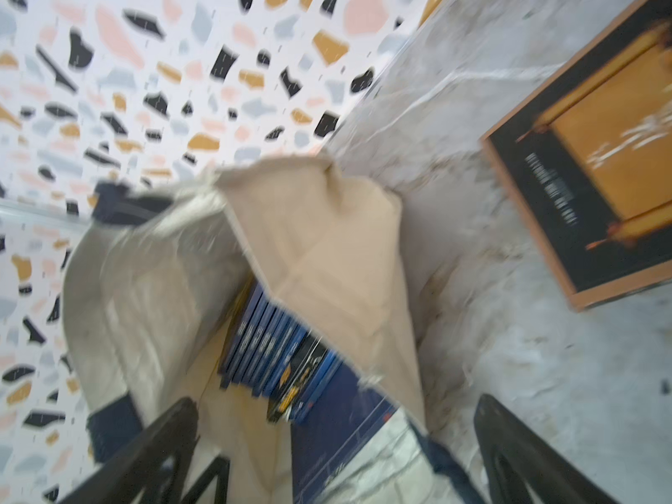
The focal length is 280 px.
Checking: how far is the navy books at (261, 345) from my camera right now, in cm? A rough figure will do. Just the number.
33

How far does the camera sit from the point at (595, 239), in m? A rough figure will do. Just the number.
0.17

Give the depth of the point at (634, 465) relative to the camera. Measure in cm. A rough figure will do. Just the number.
15

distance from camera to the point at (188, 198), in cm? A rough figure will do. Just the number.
18

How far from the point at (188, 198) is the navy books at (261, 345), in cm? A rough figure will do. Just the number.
19

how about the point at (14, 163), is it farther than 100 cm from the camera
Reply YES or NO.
NO

